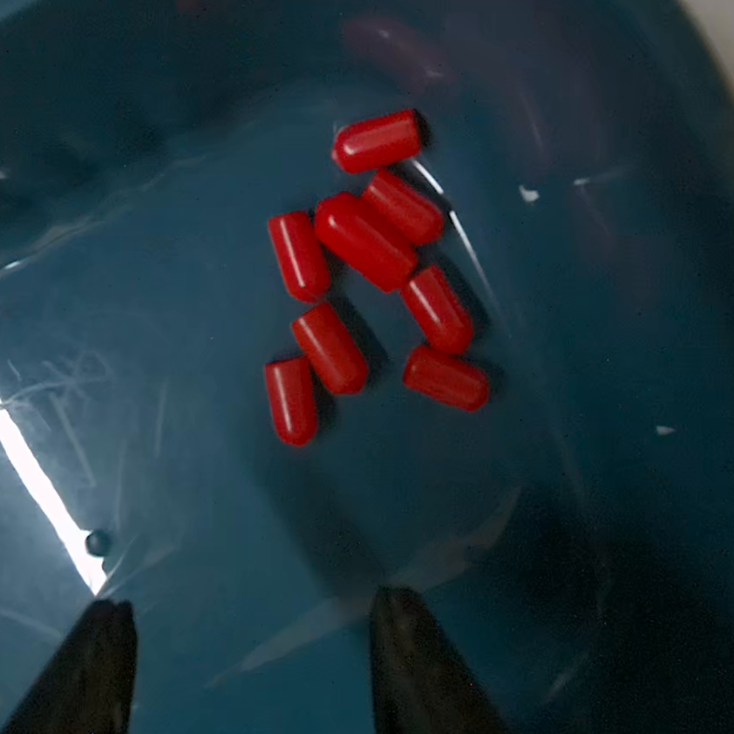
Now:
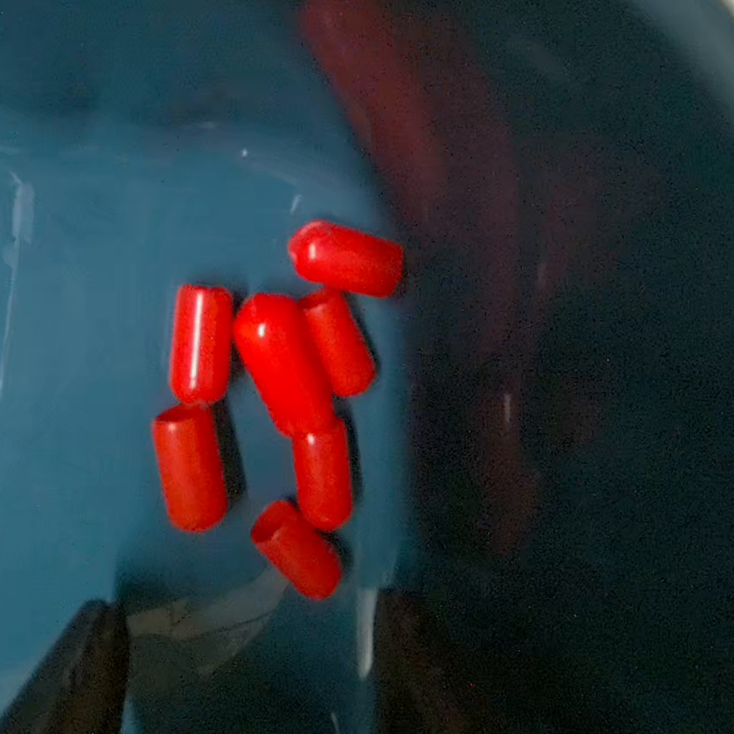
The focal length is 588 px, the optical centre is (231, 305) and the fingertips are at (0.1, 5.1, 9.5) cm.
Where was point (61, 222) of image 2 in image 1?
[181, 221]
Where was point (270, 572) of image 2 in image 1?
[431, 403]
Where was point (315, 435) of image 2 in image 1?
[413, 282]
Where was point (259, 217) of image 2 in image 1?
[307, 145]
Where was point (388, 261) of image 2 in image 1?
[406, 126]
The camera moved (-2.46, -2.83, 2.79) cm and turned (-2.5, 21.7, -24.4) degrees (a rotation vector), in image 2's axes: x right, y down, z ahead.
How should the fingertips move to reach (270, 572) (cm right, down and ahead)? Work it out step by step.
Same point in image 1: (431, 403)
Lens distortion: small
With the camera's turn undone = (431, 403) rotated by (2.5, -21.7, 24.4) degrees = (157, 398)
Shift in y = 398 - 572 = -174 px
Pixels from centre = 398 - 305 = 93 px
Depth = (focal length * move down - pixels from centre * move ahead) / shift = (588 * (-2.83) - 93 * 2.79) / (-174) = (-1664.04 - 259.47) / (-174) = -1923.51 / (-174) = 11.1 cm
Right of the camera ≈ 0.7 cm
Down from the camera ≈ 4.7 cm
From the fingertips = (right, down, depth) - fingertips = (0.7, 4.7, 11.1) - (0.1, 5.1, 9.5) = (0.6, -0.4, 1.6) cm
If I closed now, would that point be between the fingertips? no
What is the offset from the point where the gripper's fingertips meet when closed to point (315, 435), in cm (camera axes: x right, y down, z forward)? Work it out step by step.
Same point in image 1: (413, 282)
Lens distortion: small
With the camera's turn undone = (413, 282) rotated by (2.5, -21.7, 24.4) degrees = (190, 286)
Shift in y = 286 - 435 = -149 px
Pixels from centre = 286 - 305 = -19 px
Depth = (focal length * move down - pixels from centre * move ahead) / shift = (588 * (-2.83) - (-19) * 2.79) / (-149) = (-1664.04 - (-53.01)) / (-149) = -1611.03 / (-149) = 10.8 cm
Right of the camera ≈ 1.5 cm
Down from the camera ≈ 2.2 cm
From the fingertips = (right, down, depth) - fingertips = (1.5, 2.2, 10.8) - (0.1, 5.1, 9.5) = (1.4, -2.9, 1.3) cm
If I closed now, would that point be between the fingertips? no
